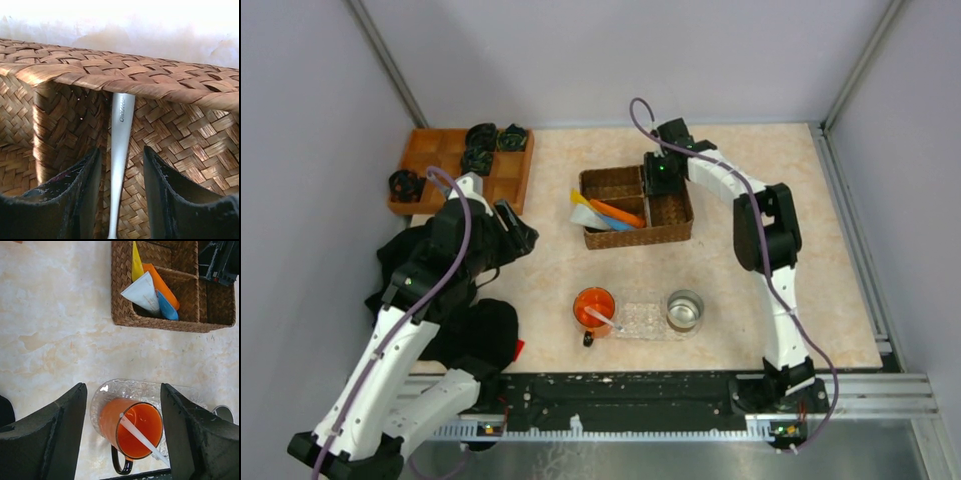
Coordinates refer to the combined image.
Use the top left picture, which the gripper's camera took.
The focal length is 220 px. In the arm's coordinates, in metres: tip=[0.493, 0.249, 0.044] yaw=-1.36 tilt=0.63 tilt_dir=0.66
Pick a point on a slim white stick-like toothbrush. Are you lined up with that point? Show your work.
Slim white stick-like toothbrush: at (122, 114)
Spot straight below the gripper: (127, 143)
Gap right in the picture ≈ -0.003 m
Gap up in the picture ≈ 0.022 m
Picture right, in the arm's axes = (cos(yaw), sin(yaw)) = (cos(-1.36), sin(-1.36)) = (0.209, -0.978)
Picture up, in the arm's axes = (-sin(yaw), cos(yaw)) = (0.978, 0.209)
Move = gap right × picture right + gap up × picture up = -0.003 × (0.209, -0.978) + 0.022 × (0.978, 0.209) = (0.021, 0.008) m
Target = tip + move = (0.493, 0.249) + (0.021, 0.008) = (0.514, 0.257) m
Distance to move = √(0.021² + 0.008²) = 0.022 m
Lined up (within 0.02 m)? 0.022 ≥ 0.02, so no
